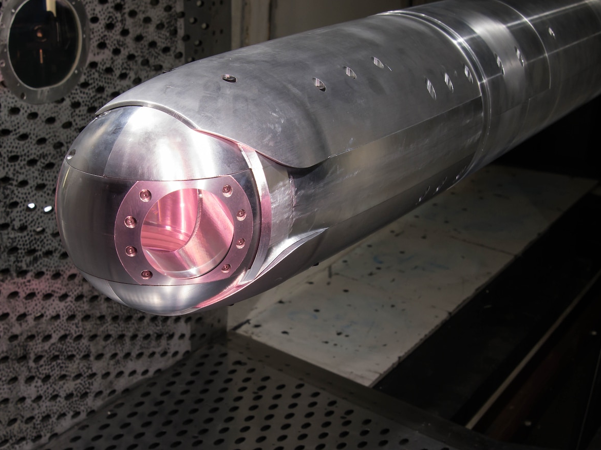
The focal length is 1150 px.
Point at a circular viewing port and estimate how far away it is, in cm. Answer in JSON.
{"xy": [43, 41], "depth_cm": 144.7}
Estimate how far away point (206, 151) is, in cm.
90.4
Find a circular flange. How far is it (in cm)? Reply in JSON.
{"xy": [152, 198], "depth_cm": 91.4}
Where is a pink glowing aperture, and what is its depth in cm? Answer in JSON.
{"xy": [187, 233], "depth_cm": 94.2}
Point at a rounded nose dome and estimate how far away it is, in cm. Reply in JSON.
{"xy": [150, 149], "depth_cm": 90.7}
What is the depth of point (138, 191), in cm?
91.1
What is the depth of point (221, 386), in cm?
177.5
